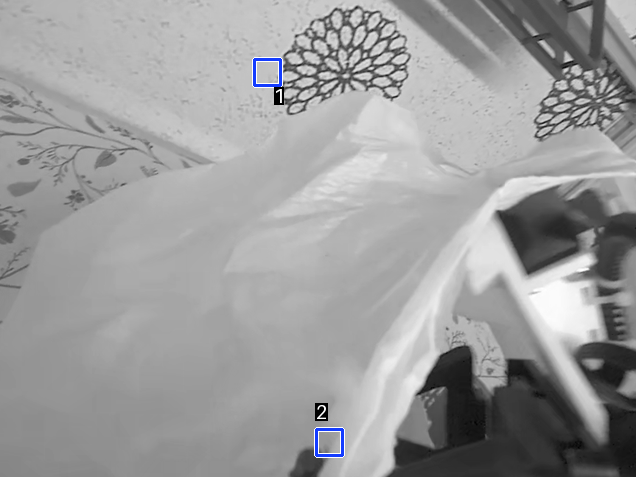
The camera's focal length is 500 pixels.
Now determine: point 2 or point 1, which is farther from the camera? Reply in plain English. Ranking point 2 and point 1 by depth, the farther comes out as point 1.
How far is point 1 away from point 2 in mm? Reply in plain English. The distance separating point 1 and point 2 is roughly 533 millimeters.
